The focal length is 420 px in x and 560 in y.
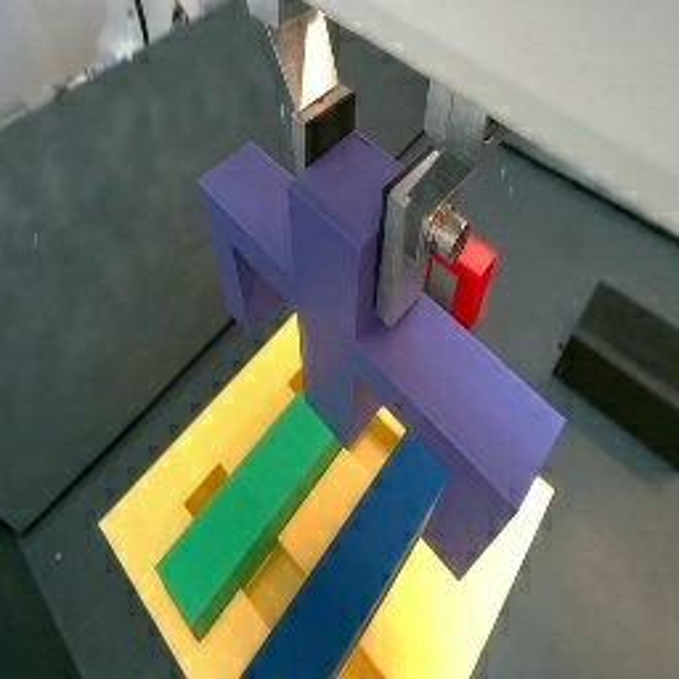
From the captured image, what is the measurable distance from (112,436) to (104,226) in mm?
142

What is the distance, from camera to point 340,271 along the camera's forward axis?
0.131 meters

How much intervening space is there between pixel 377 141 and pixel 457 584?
0.419 metres

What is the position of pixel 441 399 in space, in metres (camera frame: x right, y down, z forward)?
(0.036, 0.014, 0.137)

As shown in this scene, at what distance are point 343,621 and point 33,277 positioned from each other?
1.042ft

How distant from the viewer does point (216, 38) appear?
1.388 ft

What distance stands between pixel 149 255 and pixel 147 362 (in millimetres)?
75

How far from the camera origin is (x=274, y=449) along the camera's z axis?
0.288m

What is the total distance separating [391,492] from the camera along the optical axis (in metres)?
0.271

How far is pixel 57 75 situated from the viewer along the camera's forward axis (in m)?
0.728

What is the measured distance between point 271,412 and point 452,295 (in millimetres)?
233

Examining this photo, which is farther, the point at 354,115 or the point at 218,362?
the point at 218,362

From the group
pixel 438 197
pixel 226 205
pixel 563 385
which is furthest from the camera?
pixel 563 385

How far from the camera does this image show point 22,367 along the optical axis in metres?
0.336

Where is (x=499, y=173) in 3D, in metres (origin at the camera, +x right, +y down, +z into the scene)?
(0.226, -0.170, 0.555)

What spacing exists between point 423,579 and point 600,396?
9.13 inches

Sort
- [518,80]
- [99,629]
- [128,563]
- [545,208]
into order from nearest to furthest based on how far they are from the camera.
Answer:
[518,80] → [128,563] → [99,629] → [545,208]

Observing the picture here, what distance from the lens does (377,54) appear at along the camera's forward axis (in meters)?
0.546

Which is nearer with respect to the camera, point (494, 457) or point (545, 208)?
point (494, 457)

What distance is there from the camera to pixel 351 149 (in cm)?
14.0

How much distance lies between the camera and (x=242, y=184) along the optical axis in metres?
0.185

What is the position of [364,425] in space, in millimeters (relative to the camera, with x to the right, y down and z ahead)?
(16, 29, 196)

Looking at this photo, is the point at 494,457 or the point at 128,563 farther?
the point at 128,563
